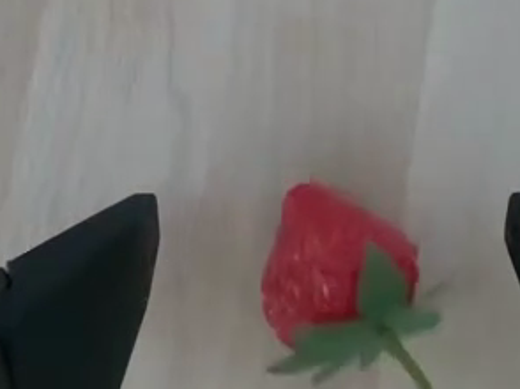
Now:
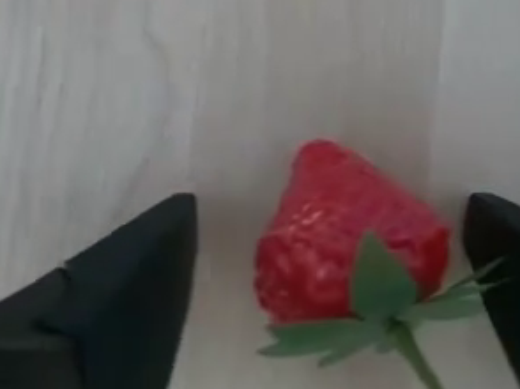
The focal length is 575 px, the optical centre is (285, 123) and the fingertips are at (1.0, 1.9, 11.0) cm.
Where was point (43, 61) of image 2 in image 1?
[79, 102]
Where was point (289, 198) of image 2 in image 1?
[286, 231]
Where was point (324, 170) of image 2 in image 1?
[314, 207]
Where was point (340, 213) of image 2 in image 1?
[332, 239]
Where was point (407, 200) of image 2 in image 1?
[378, 229]
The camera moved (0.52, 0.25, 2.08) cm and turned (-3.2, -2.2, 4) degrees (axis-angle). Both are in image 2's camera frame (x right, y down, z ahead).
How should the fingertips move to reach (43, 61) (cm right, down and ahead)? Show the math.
Match in image 1: (79, 102)
Lens distortion: small
Without the rotation = (79, 102) rotated by (3.2, 2.2, -4) degrees = (101, 84)
Parallax in x = 101 - 43 = 58 px
Pixels from centre = 101 - 285 = -184 px
Depth = (focal length × move right - pixels from centre × move ahead) / parallax = (575 × 0.52 - (-184) × 2.08) / 58 = (299 - (-382.72)) / 58 = 681.72 / 58 = 11.8 cm
Right of the camera = (x - centre x) × depth / focal length = (43 - 285) × 11.8 / 575 = -5.0 cm
Down from the camera = (y - centre y) × depth / focal length = (61 - 123) × 11.8 / 575 = -1.3 cm
From the fingertips = (right, down, depth) - fingertips = (-5.0, -1.3, 11.8) - (1.0, 1.9, 11.0) = (-6.0, -3.2, 0.8) cm
If I closed now, would that point be between the fingertips? no
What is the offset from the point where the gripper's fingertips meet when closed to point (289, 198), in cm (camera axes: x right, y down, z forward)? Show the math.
Match in image 1: (286, 231)
Lens distortion: small
Without the rotation = (286, 231) rotated by (3.2, 2.2, -4) degrees = (314, 197)
Parallax in x = 314 - 289 = 25 px
Pixels from centre = 314 - 285 = 29 px
Depth = (focal length × move right - pixels from centre × move ahead) / parallax = (575 × 0.52 - 29 × 2.08) / 25 = (299 - 60.32) / 25 = 238.68 / 25 = 9.5 cm
Right of the camera = (x - centre x) × depth / focal length = (289 - 285) × 9.5 / 575 = 0.1 cm
Down from the camera = (y - centre y) × depth / focal length = (198 - 123) × 9.5 / 575 = 1.2 cm
From the fingertips = (right, down, depth) - fingertips = (0.1, 1.2, 9.5) - (1.0, 1.9, 11.0) = (-0.9, -0.7, -1.5) cm
If I closed now, would that point be between the fingertips? maybe
